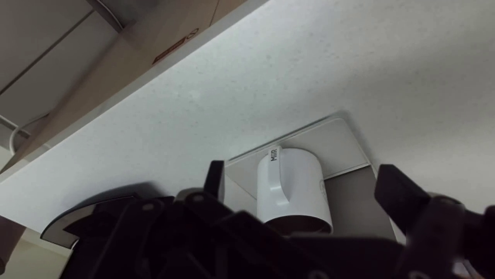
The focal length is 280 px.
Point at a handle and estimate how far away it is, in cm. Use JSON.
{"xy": [275, 150], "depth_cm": 32.4}
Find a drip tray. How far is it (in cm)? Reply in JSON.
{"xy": [325, 138], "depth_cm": 34.7}
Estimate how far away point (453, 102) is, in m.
0.33
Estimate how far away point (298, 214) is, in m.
0.29
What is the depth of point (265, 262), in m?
0.08
